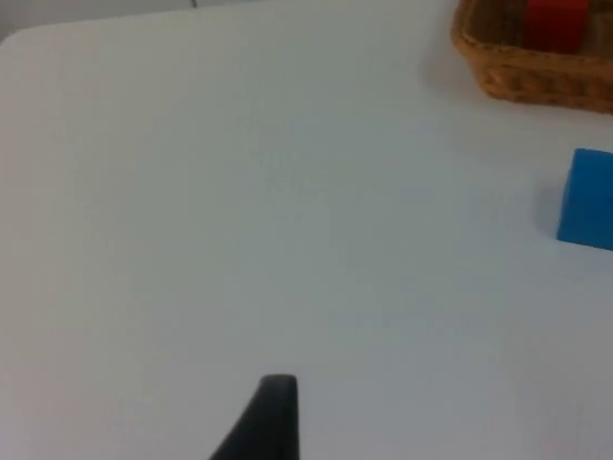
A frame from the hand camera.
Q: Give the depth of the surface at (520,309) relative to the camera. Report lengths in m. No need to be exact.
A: ~0.46 m
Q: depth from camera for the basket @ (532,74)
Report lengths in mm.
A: ~546 mm
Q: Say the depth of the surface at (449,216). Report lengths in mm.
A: ~515 mm
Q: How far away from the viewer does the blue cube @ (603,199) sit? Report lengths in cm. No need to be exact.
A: ~45 cm
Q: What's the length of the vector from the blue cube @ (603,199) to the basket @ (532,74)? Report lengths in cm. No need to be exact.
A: ~14 cm
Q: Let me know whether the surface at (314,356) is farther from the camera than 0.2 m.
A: yep
